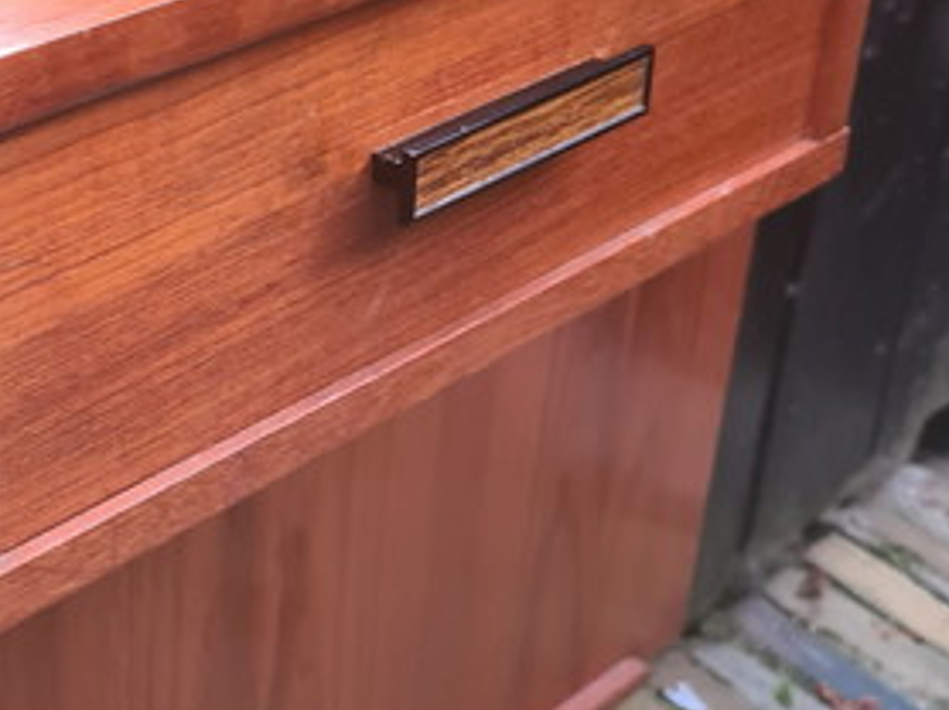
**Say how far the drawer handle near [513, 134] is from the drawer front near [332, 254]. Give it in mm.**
About 80 mm, straight-line.

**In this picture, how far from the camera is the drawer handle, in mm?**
935 mm from the camera.

